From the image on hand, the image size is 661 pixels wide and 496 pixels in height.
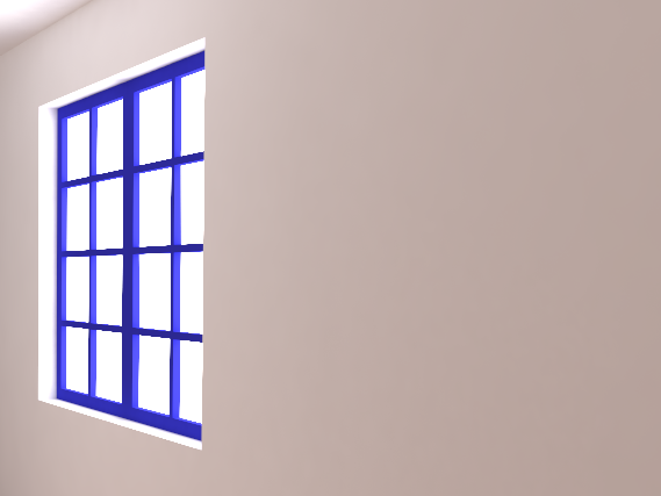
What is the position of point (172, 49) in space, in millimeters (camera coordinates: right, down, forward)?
(-579, -724, 3796)

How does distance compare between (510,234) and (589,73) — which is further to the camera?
(510,234)

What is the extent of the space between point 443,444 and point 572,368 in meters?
0.46

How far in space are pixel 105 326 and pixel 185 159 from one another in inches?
40.1

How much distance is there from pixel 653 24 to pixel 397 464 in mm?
1234

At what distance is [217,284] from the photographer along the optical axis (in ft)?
11.4

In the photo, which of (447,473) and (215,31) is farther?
(215,31)

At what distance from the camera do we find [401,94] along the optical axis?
2.70 metres

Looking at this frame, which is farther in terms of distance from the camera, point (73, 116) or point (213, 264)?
point (73, 116)

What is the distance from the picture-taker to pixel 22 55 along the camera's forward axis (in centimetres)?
521

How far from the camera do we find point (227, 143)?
3.44 metres

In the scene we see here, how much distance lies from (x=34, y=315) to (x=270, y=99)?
7.65 ft

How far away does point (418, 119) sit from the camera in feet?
8.65

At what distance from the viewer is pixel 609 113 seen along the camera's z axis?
7.04ft

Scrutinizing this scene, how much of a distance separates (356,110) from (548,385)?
99 cm

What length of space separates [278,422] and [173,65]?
5.16ft

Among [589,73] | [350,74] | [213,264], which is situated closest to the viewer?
[589,73]

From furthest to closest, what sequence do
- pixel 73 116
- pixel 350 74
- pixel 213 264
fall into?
pixel 73 116, pixel 213 264, pixel 350 74

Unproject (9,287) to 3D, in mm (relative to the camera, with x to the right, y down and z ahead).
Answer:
(-1688, 206, 5333)

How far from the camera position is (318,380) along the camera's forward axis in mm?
2963

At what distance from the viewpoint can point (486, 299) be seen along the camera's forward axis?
242cm

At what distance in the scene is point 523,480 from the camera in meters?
2.30

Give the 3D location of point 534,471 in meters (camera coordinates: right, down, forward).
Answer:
(0.45, 0.49, 2.27)
